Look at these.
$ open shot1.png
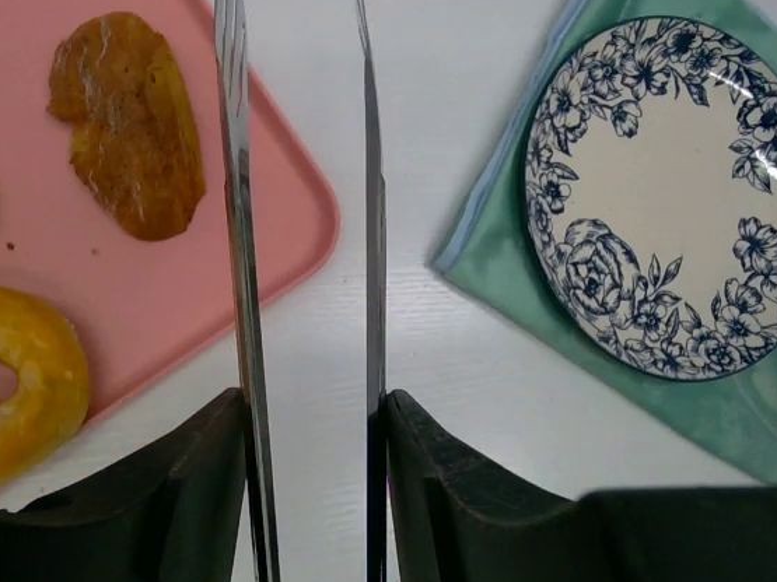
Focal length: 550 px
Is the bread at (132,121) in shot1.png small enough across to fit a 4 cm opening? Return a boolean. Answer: False
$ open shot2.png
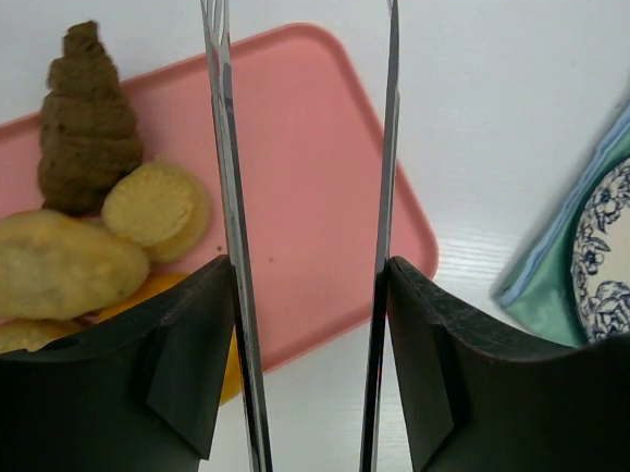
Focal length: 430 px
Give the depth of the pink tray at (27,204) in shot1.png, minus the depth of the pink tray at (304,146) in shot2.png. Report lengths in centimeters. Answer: -6.1 cm
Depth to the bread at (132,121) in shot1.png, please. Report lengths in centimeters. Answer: 24.1 cm
